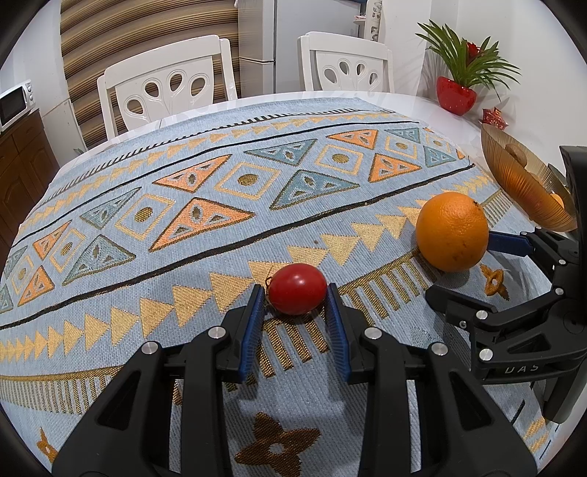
Give me the width of the small red tomato at (296, 288), please. In millimetres, please.
Answer: 30
closest to cam between the red plant pot at (455, 98) and the small red tomato at (296, 288)?
Answer: small red tomato
For this image, determine the depth of the orange at (451, 226). In millimetres, please.
Answer: 118
